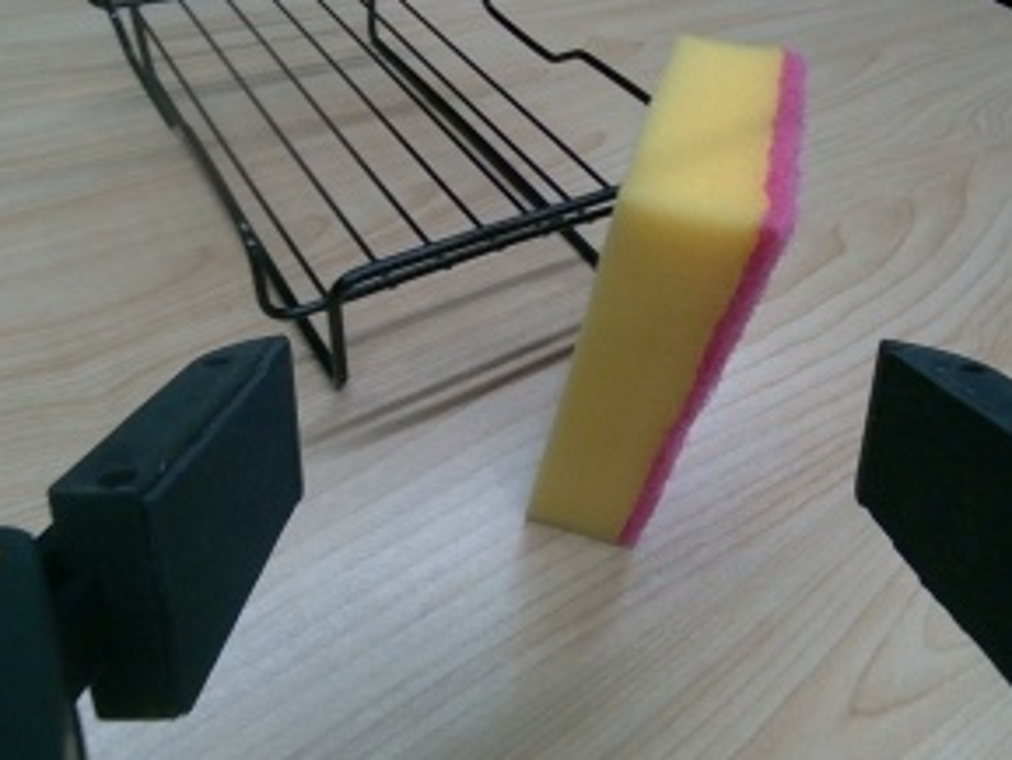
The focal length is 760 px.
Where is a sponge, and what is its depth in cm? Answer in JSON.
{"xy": [705, 204], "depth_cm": 12.6}
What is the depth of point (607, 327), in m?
0.148
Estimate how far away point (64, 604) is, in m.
0.062
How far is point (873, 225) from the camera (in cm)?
32.1
